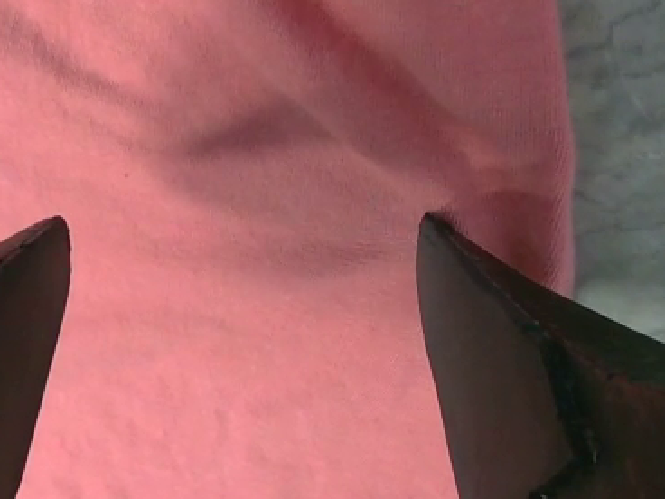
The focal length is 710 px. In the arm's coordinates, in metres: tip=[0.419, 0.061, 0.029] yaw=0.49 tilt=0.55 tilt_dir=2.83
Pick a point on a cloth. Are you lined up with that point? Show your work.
Cloth: at (215, 46)
Where the gripper would land: (273, 196)
Offset right in the image ≈ -0.013 m
Offset up in the image ≈ 0.035 m
Image right, in the arm's axes = (cos(yaw), sin(yaw)) = (cos(0.49), sin(0.49)) = (0.882, 0.471)
Image up, in the arm's axes = (-sin(yaw), cos(yaw)) = (-0.471, 0.882)
Move = offset right × image right + offset up × image up = -0.013 × (0.882, 0.471) + 0.035 × (-0.471, 0.882) = (-0.028, 0.025) m
Goal = tip + move = (0.419, 0.061) + (-0.028, 0.025) = (0.391, 0.086) m
Distance to move = √((-0.028)² + 0.025²) = 0.038 m
Lined up (within 0.02 m)? 0.038 ≥ 0.02, so no
